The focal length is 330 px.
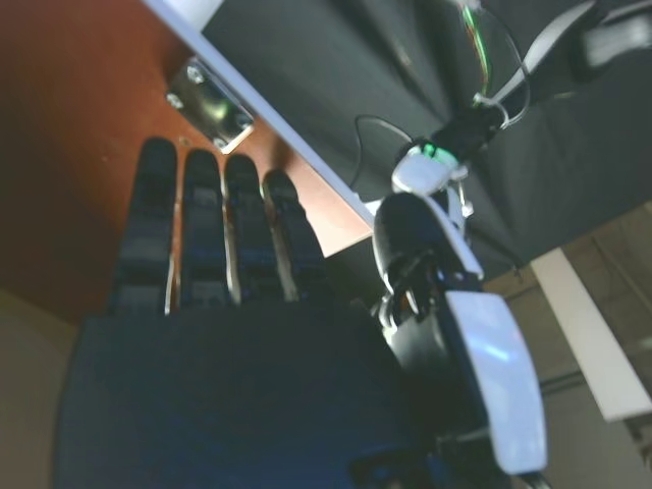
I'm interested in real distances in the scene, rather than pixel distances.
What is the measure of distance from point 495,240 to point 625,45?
585 millimetres

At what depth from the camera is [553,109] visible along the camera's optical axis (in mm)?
725

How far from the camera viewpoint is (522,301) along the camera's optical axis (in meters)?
1.967

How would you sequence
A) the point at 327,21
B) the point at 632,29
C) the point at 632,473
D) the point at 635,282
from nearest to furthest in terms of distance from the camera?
1. the point at 632,29
2. the point at 327,21
3. the point at 632,473
4. the point at 635,282

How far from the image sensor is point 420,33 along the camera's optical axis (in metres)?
0.647

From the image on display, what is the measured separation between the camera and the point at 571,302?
1.490 meters

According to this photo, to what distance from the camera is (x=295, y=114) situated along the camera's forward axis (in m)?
0.741

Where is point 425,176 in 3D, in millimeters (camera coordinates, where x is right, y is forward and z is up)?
(70, 232, 62)

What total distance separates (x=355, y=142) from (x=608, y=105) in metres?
0.598

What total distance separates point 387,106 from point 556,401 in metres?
1.722

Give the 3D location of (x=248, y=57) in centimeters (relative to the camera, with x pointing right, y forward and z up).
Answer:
(-17.1, 68.3, 44.1)

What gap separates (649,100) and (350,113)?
2.302 ft

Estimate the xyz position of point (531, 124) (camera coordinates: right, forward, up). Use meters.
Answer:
(0.480, 0.743, 0.325)

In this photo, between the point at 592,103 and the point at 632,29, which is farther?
the point at 592,103

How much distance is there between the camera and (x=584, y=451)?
1.415 metres

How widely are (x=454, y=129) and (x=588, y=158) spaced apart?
24.86 inches

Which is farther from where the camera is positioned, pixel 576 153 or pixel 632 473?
pixel 632 473

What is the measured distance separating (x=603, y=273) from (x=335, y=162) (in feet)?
7.589

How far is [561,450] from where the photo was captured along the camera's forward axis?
1.486 meters

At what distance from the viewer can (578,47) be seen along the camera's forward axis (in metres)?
0.391

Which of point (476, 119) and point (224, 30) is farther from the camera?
point (224, 30)

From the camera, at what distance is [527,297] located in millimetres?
1950

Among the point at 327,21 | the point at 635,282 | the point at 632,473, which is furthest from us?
the point at 635,282
